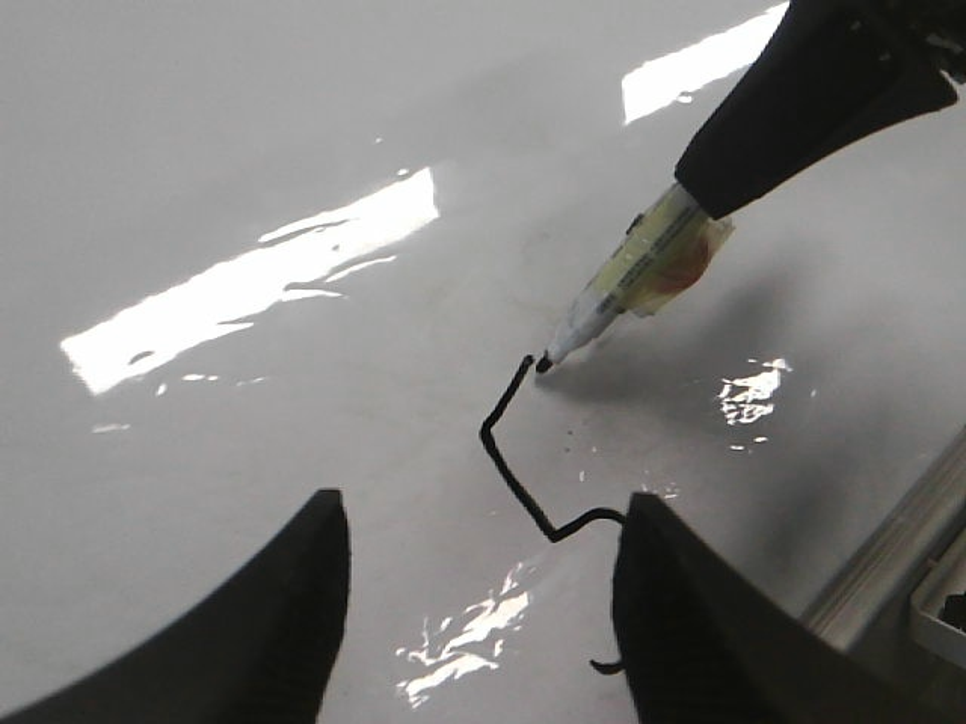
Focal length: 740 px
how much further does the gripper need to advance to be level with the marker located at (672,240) Around 0.13 meters.
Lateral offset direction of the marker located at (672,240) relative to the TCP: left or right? Right.
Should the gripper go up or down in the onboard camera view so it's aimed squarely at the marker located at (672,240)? Up.
